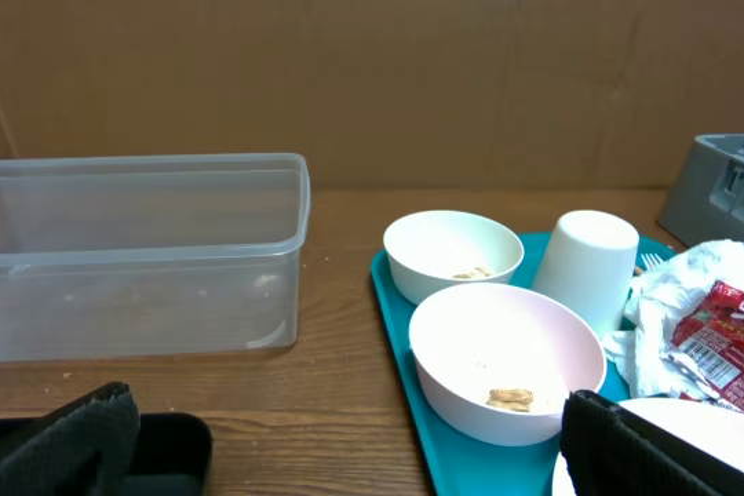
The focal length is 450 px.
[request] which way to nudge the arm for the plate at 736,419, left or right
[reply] Right.
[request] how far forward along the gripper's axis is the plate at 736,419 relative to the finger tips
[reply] 114 mm.
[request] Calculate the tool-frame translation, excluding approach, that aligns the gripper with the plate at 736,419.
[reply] Right by 219 mm / down by 126 mm.
